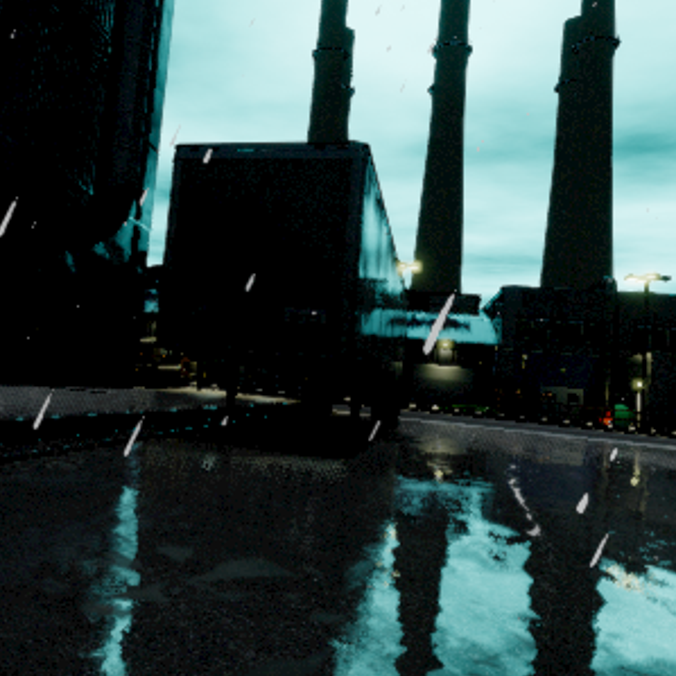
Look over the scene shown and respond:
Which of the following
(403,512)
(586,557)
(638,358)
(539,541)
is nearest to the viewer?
(586,557)

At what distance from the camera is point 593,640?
310cm

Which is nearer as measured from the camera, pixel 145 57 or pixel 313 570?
pixel 313 570

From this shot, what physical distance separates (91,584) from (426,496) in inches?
173

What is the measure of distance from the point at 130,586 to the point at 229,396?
1020cm

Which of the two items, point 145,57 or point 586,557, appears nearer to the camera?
point 586,557

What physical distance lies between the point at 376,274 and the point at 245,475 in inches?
243

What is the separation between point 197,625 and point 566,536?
3.66 m

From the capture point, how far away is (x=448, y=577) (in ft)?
12.4

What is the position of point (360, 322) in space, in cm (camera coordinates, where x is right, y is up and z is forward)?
(21, 23, 1020)

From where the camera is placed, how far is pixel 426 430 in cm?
2048

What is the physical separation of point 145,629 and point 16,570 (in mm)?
762

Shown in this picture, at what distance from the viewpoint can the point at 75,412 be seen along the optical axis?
8037mm

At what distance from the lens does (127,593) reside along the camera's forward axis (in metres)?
2.72

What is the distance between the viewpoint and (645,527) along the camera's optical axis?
6559 mm

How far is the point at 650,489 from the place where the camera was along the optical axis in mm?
10253

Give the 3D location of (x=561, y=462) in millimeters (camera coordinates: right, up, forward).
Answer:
(3625, -2107, 13632)

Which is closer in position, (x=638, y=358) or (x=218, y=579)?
(x=218, y=579)

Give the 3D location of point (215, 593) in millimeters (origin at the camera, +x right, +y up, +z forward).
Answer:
(-512, -1025, 2910)

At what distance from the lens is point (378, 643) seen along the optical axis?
2.65 m

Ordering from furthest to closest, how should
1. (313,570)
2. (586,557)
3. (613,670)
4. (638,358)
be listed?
(638,358)
(586,557)
(313,570)
(613,670)

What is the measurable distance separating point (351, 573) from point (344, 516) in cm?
156

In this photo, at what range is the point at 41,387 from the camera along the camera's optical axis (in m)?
14.7
